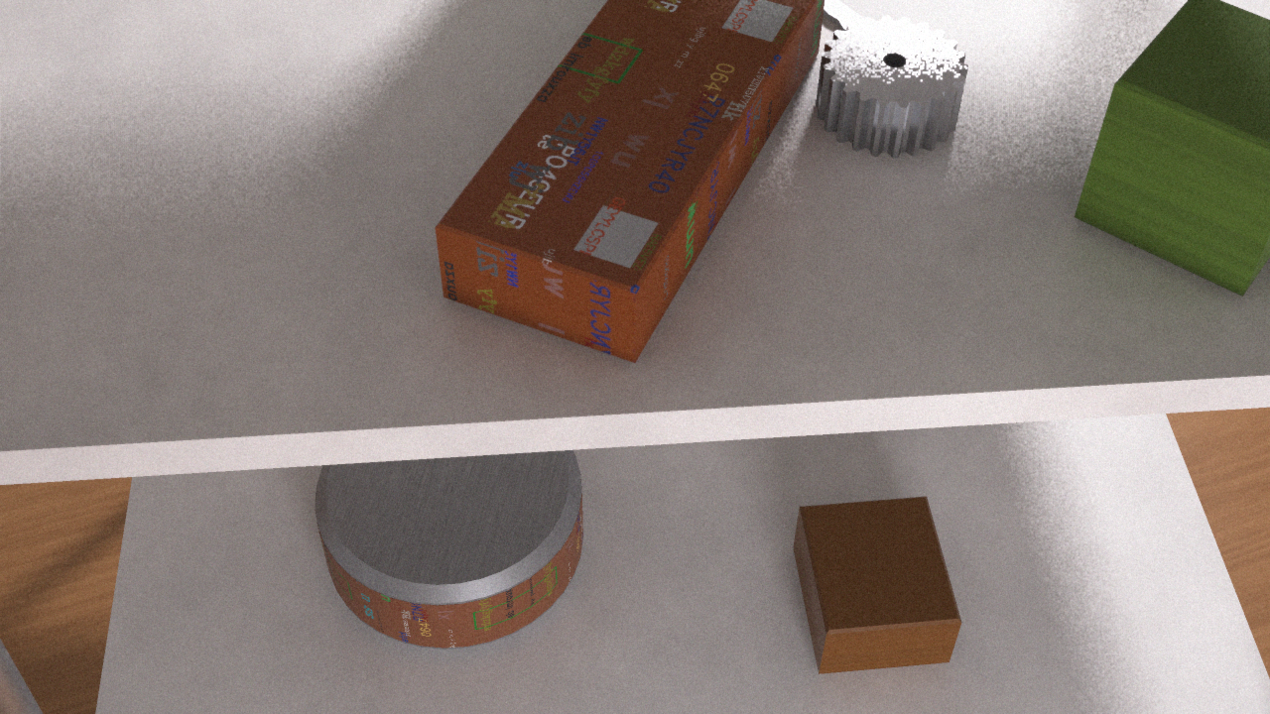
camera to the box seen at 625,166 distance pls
0.356 metres.
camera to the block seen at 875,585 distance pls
0.487 metres.
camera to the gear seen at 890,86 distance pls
0.387 metres.
